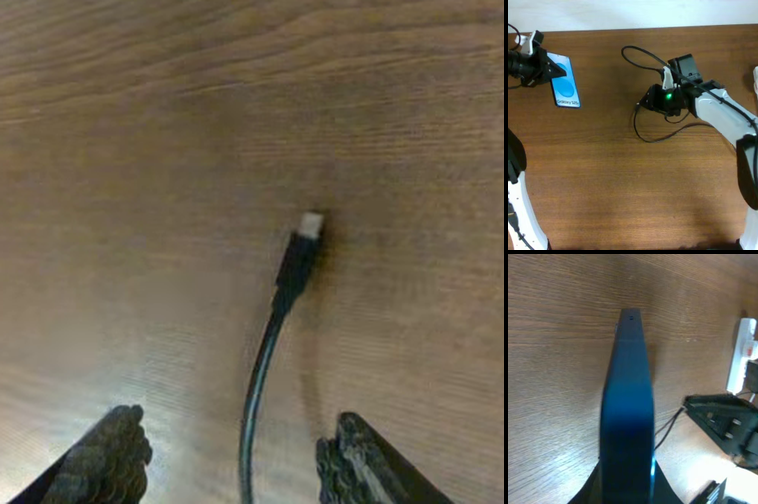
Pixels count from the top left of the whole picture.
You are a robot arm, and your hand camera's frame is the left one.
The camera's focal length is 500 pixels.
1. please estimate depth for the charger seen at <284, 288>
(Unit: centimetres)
It's 15.9cm away.
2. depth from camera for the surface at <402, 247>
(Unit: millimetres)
Roughly 144mm from the viewpoint.
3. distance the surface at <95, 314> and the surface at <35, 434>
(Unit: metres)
Around 0.102m, point to point.
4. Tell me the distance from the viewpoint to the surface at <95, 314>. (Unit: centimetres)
Its depth is about 23.3cm.
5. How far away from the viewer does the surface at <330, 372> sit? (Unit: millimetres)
162mm.
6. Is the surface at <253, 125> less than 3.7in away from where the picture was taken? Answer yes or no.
No.
